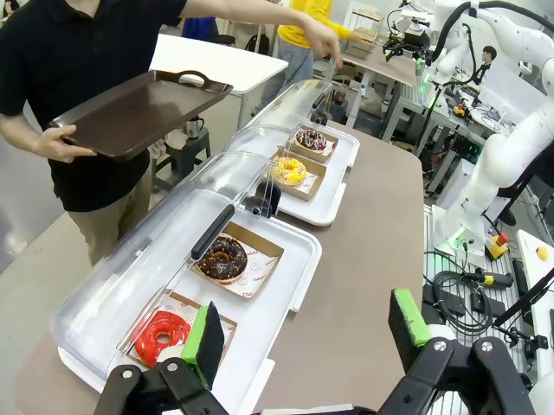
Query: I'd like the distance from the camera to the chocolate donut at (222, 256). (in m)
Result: Around 0.5 m.
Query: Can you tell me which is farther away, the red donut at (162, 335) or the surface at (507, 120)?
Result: The surface at (507, 120) lies farther out.
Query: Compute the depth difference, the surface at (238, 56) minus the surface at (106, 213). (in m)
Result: The surface at (238, 56) is 0.7 m farther back.
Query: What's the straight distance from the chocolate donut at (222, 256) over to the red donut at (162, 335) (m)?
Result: Roughly 0.2 m in a straight line.
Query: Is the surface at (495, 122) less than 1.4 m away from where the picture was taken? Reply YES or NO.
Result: NO.
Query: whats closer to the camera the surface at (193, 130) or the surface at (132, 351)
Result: the surface at (132, 351)
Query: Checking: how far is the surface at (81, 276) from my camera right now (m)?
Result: It's roughly 1.3 m from the lens.
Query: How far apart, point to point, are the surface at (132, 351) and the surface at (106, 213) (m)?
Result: I'd say 0.5 m.
